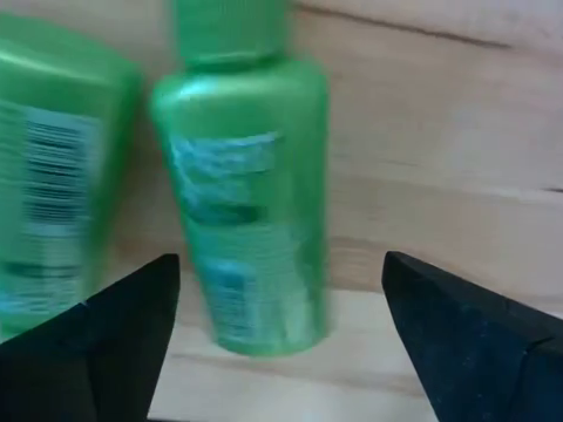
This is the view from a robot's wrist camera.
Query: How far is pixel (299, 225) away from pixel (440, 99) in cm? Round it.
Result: about 5 cm
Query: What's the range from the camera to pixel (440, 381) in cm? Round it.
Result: about 8 cm
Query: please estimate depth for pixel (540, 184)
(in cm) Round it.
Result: about 12 cm
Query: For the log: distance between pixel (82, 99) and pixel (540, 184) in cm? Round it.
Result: about 12 cm
